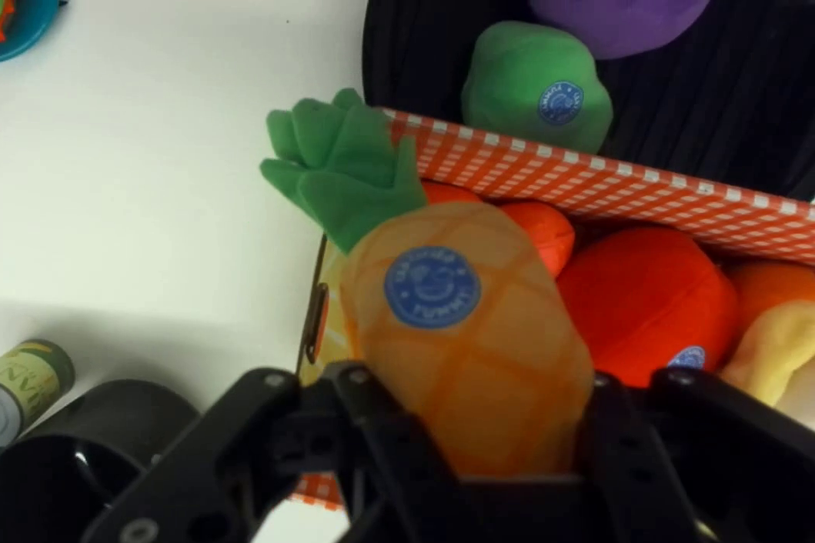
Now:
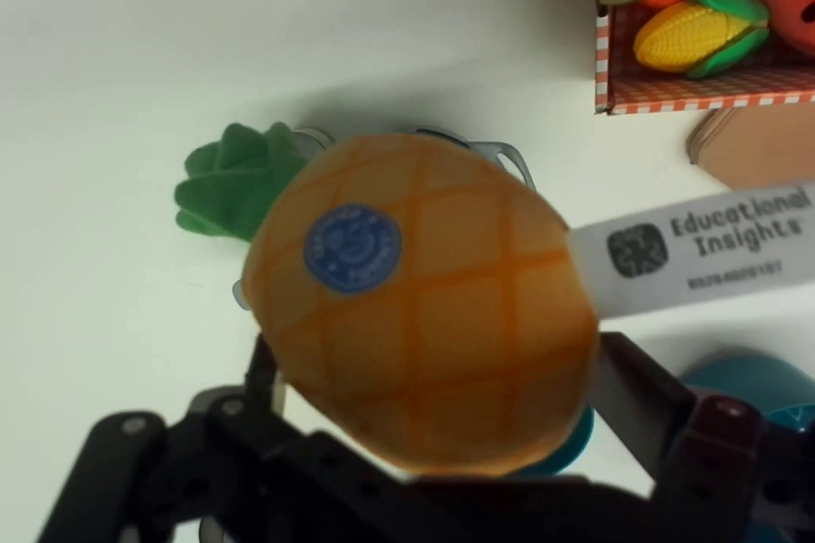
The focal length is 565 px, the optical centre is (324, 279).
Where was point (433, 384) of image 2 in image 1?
moved
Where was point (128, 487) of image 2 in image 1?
on the gripper
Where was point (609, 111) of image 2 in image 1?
hidden
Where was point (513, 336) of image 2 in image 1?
moved
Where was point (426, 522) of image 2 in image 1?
on the gripper
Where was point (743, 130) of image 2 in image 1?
hidden
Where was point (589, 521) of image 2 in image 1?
on the gripper
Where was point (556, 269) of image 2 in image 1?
moved
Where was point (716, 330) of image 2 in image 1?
out of view
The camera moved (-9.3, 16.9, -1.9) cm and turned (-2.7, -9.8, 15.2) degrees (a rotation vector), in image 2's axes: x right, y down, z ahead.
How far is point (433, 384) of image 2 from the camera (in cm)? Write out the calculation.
In image 1: it moved, so can't triangulate
Depth by eye: about 12.3 cm
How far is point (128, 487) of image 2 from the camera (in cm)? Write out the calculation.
In image 1: it moves with the camera, so can't triangulate
Depth by eye: about 9.2 cm
